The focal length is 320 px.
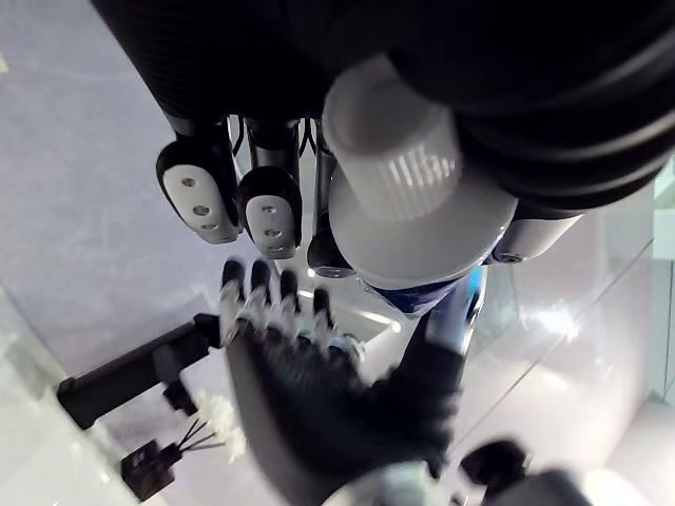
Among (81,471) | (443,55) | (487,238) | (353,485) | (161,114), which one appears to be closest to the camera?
(443,55)

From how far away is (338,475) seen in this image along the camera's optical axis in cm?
9.9

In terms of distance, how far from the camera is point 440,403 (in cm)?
16.5

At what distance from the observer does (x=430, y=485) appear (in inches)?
3.86

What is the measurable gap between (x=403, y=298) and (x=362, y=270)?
0.61 inches

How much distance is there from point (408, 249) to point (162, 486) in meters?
0.40

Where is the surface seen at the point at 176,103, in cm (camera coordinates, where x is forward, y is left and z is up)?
(7.7, 4.1, 3.9)

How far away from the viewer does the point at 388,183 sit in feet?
0.21

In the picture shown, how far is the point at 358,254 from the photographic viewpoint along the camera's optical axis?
0.09 meters

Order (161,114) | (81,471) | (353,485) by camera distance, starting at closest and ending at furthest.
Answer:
1. (353,485)
2. (81,471)
3. (161,114)

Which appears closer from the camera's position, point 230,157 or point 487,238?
point 487,238

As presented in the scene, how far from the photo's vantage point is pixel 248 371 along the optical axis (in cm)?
12.1

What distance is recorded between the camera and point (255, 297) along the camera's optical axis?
0.517 feet

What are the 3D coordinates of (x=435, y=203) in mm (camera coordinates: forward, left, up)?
(67, -19, 13)

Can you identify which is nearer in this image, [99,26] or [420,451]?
[420,451]

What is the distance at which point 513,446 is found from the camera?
1.195ft

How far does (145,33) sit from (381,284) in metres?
0.08

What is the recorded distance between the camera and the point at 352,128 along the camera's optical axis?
6.3 cm

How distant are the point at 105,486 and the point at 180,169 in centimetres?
32.8

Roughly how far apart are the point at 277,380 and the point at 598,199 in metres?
0.11

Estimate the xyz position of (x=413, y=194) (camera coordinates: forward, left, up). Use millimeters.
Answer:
(66, -14, 14)

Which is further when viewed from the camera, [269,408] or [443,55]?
[269,408]

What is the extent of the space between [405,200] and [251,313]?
107 millimetres
